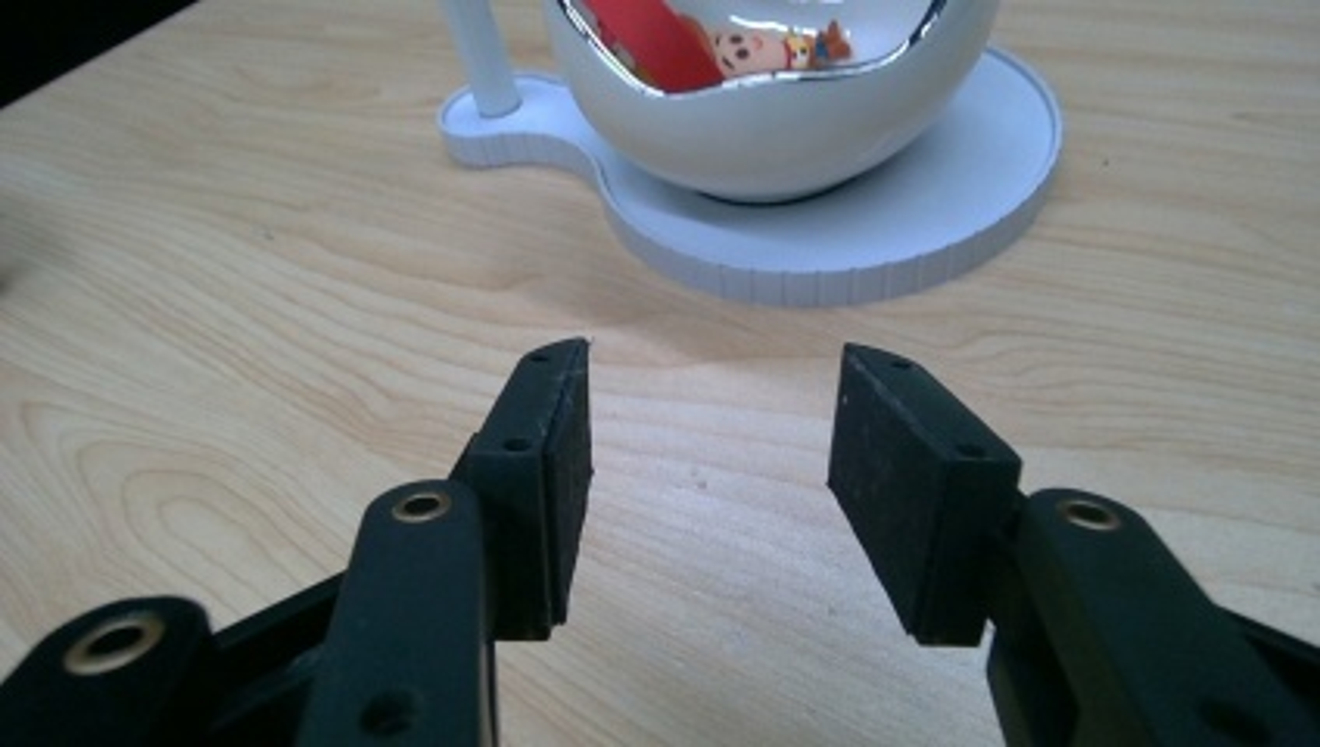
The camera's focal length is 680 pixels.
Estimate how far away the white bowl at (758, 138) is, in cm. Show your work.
Real size ≈ 10.5 cm
Edge pixels: (577, 101), (944, 101)
Size in pixels = 944 - 577 = 367 px
Distance = focal length · real size / size in pixels = 680 · 10.5 / 367 = 19.5 cm
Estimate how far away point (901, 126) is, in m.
0.19
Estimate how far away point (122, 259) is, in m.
0.31
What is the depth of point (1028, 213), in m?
0.22
